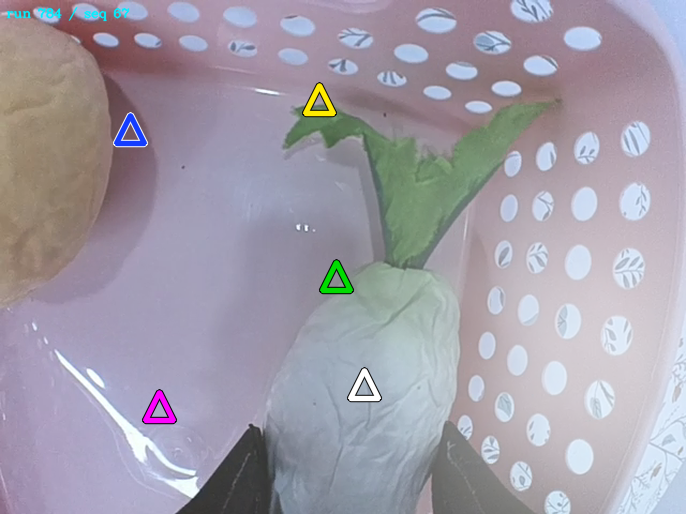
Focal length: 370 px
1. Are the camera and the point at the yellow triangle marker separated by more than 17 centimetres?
No
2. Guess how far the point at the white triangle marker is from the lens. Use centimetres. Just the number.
7.4
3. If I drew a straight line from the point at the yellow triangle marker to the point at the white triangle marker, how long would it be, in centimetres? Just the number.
8.7
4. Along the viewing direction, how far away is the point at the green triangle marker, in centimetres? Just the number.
11.7
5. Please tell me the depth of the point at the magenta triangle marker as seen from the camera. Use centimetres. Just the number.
10.8
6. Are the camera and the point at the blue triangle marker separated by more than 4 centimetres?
Yes
